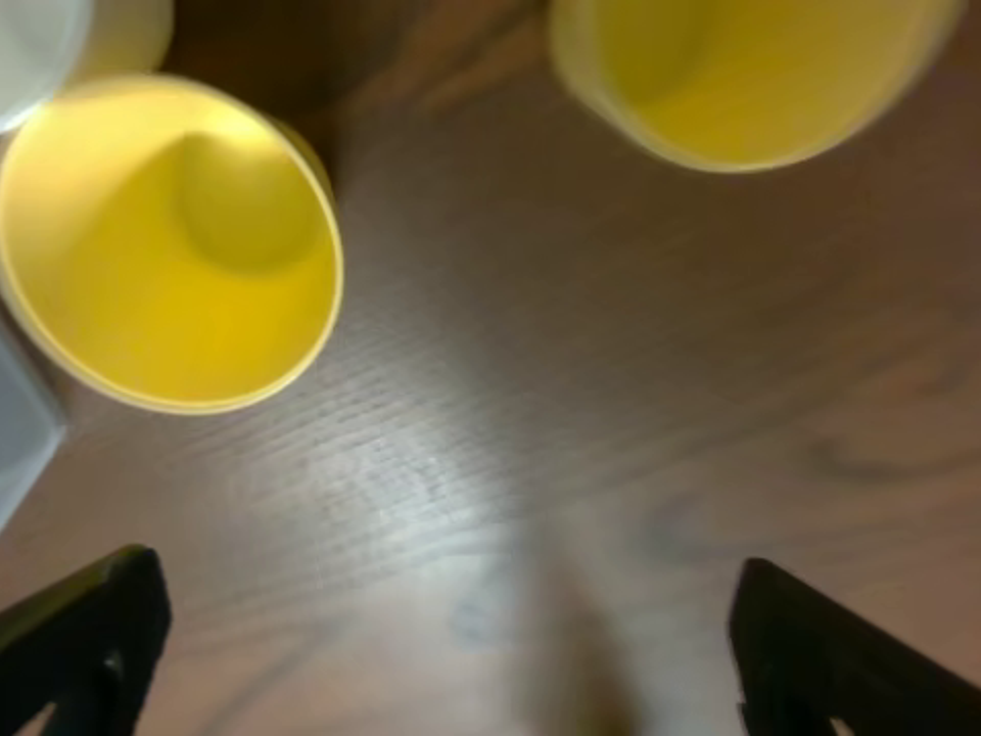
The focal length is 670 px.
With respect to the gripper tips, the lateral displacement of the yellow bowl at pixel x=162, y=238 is 9 cm left.
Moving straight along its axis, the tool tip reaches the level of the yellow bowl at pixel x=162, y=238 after 14 cm.
